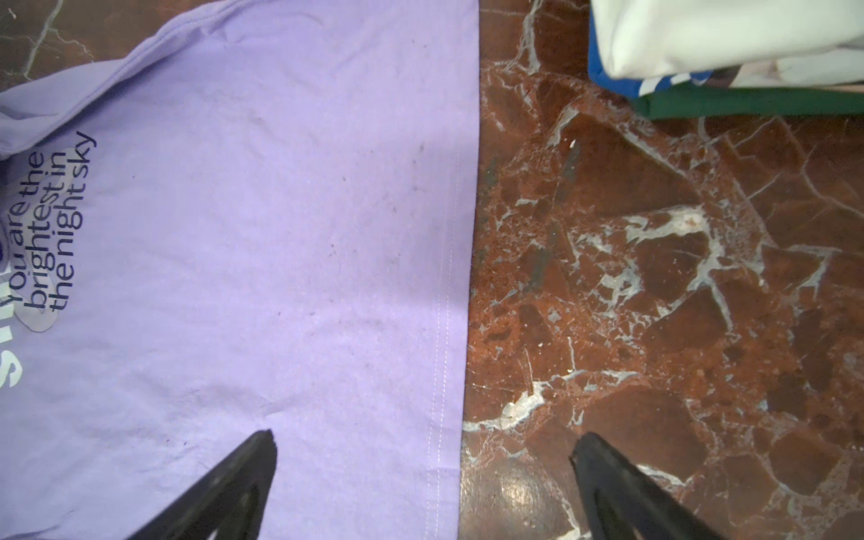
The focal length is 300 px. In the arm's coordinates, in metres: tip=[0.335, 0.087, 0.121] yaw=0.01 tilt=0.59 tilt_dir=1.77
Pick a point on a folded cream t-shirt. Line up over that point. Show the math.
Folded cream t-shirt: pixel (725, 33)
Spot straight below the gripper: (438, 371)
Offset right in the picture: about 0.122 m
Offset up in the picture: about 0.143 m
Picture right, in the arm's axes = (cos(yaw), sin(yaw)) = (cos(0.01), sin(0.01)) = (1.000, 0.010)
Picture up, in the arm's axes = (-sin(yaw), cos(yaw)) = (-0.010, 1.000)
Move = offset right * picture right + offset up * picture up = 0.122 * (1.000, 0.010) + 0.143 * (-0.010, 1.000) = (0.121, 0.144) m
New position = tip + move = (0.335, 0.087) + (0.121, 0.144) = (0.456, 0.231) m
Distance to move = sqrt(0.121^2 + 0.144^2) = 0.188 m
Lined up already (within 0.02 m)? 0.188 >= 0.02, so no
